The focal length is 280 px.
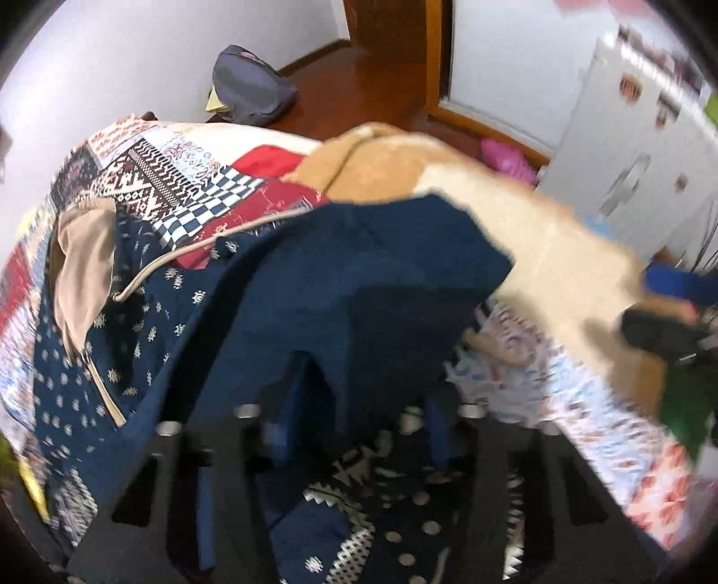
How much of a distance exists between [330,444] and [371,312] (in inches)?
2.25

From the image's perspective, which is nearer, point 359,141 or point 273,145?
point 359,141

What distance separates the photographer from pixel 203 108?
3.219ft

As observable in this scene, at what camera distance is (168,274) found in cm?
15.0

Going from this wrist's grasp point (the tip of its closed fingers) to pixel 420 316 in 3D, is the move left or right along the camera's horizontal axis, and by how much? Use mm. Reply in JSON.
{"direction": "right", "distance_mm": 25}

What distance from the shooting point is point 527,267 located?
13.9cm

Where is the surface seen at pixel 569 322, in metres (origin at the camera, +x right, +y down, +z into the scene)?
(0.118, 0.018, 0.121)

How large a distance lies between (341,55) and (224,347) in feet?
6.280

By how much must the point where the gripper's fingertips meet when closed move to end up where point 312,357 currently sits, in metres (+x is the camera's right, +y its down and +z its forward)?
(-0.018, -0.008, -0.025)

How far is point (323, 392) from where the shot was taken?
10.3 cm

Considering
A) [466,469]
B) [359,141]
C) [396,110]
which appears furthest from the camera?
[396,110]

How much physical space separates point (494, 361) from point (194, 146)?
40.7 centimetres

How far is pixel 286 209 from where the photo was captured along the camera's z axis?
0.179m

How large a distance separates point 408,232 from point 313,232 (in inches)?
1.89

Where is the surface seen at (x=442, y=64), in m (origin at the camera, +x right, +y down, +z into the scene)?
(0.274, -0.747, 0.653)

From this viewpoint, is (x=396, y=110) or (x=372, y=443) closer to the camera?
(x=372, y=443)

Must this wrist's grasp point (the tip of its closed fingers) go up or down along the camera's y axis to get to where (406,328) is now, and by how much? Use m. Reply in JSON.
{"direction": "up", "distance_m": 0.020}

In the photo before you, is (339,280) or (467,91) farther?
(467,91)

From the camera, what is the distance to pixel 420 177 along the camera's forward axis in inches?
6.82

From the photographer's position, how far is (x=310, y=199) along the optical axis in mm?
179

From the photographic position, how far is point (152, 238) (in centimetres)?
18.8

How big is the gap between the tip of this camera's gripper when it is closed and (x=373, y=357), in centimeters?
2.9

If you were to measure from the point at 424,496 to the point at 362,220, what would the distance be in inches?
5.57

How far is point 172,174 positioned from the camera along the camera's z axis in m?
0.274

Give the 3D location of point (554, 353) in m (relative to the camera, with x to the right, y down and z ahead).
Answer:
(0.102, 0.033, 0.115)

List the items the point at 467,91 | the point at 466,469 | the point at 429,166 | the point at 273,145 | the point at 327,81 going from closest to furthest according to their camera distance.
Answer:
the point at 466,469
the point at 429,166
the point at 273,145
the point at 467,91
the point at 327,81

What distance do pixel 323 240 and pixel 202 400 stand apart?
100 millimetres
